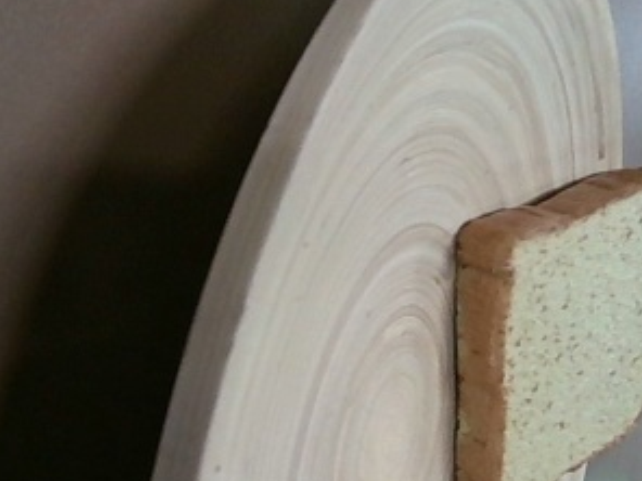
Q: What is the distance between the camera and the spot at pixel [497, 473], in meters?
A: Approximately 0.290 m.
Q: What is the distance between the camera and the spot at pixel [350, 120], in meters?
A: Approximately 0.174 m.
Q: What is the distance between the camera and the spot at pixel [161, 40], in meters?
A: Approximately 0.153 m.
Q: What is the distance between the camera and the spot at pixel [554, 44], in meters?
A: Approximately 0.259 m.
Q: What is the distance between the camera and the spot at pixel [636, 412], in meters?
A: Approximately 0.359 m.
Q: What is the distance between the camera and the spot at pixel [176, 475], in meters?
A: Approximately 0.111 m.
